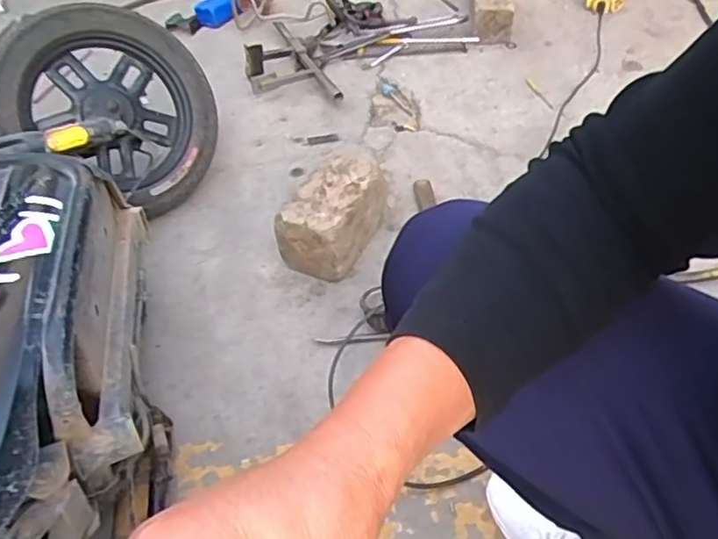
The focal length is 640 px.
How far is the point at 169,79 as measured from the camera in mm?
1076

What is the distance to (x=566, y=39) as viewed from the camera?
59.98 inches

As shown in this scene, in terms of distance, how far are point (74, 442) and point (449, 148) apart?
872mm

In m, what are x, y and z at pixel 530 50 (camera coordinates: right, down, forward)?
(0.405, -0.516, 1.486)

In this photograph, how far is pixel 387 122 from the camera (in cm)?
130.7

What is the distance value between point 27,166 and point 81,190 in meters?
0.10

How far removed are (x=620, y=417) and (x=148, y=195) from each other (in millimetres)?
870

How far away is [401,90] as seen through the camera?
1.40m

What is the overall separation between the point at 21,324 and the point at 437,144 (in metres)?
0.86

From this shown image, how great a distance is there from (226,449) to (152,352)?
7.52 inches

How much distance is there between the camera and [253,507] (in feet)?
0.70

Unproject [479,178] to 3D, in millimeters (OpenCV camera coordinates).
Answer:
(225, -168, 1173)

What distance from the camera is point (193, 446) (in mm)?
804

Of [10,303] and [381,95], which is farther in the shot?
[381,95]

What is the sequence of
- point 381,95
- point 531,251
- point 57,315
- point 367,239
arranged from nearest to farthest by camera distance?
1. point 531,251
2. point 57,315
3. point 367,239
4. point 381,95

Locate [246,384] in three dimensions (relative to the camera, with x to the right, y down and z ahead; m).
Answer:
(-0.153, 0.156, 0.873)

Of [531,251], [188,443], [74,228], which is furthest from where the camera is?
[188,443]

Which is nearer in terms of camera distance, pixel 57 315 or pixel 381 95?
pixel 57 315

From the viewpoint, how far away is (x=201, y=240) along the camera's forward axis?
3.444ft

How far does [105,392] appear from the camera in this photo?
0.67 meters

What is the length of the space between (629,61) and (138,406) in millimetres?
1278

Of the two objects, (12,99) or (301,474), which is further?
(12,99)

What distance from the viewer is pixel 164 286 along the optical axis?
3.196 ft
